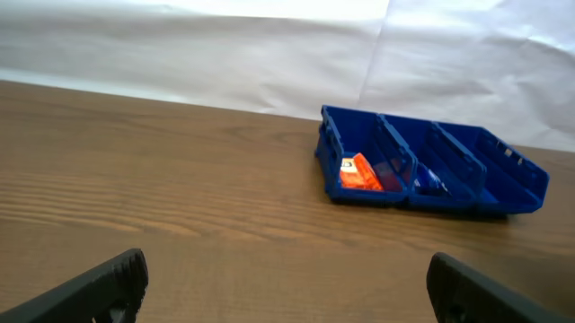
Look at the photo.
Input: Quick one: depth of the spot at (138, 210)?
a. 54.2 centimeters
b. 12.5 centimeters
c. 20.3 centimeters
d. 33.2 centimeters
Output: d
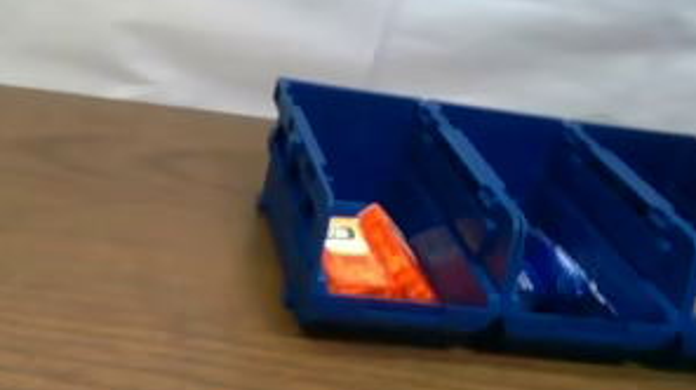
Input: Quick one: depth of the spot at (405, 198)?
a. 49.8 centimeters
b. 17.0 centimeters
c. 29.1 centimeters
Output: a
